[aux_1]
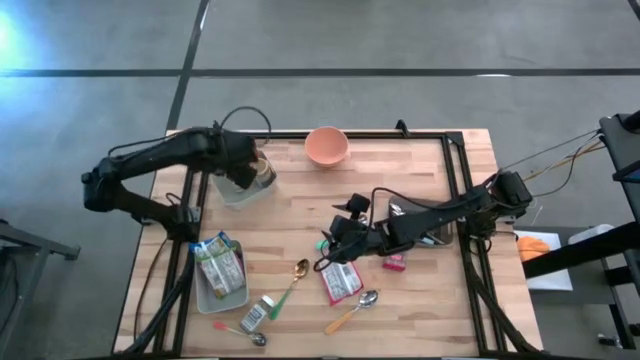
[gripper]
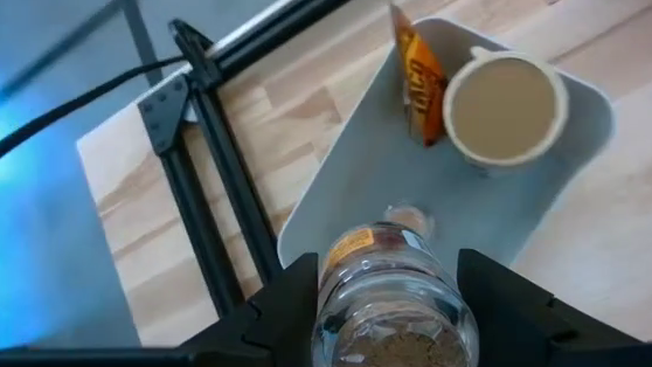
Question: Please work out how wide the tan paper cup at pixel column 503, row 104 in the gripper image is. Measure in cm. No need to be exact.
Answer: 6

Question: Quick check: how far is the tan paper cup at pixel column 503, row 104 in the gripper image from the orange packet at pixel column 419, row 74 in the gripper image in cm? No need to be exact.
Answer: 5

